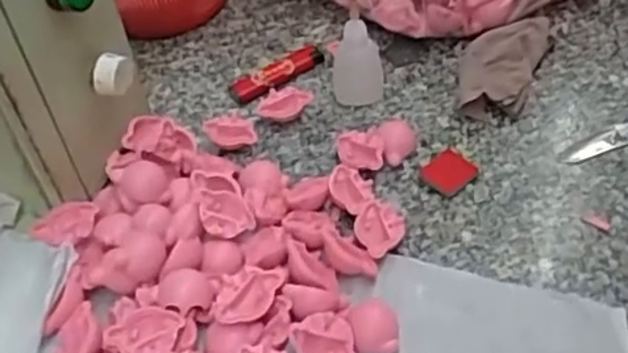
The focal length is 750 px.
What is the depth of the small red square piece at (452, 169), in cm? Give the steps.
Edges: (430, 188), (465, 156)
Actual size ~ 3.0 cm
Size in the image = sqrt((465 - 430)**2 + (188 - 156)**2) = 47 px
Distance = focal length * actual size / size in the image = 750 * 3.0 / 47 = 47.9 cm
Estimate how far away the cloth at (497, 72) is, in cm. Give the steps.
Edges: (523, 18), (478, 117)
Actual size ~ 7.8 cm
Size in the image = sqrt((523 - 478)**2 + (117 - 18)**2) = 109 px
Distance = focal length * actual size / size in the image = 750 * 7.8 / 109 = 53.7 cm
